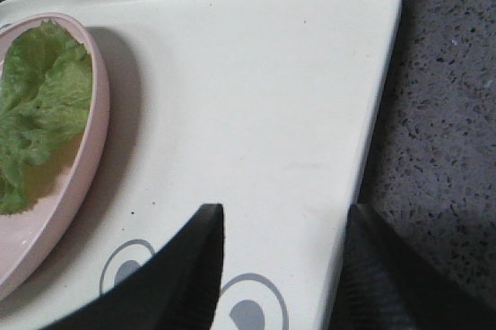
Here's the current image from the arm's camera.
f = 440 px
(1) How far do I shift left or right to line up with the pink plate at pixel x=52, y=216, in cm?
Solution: Left: 11.0 cm.
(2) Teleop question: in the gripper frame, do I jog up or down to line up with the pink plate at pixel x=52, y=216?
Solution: Down.
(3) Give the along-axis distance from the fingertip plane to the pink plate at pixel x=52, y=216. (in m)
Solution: 0.081 m.
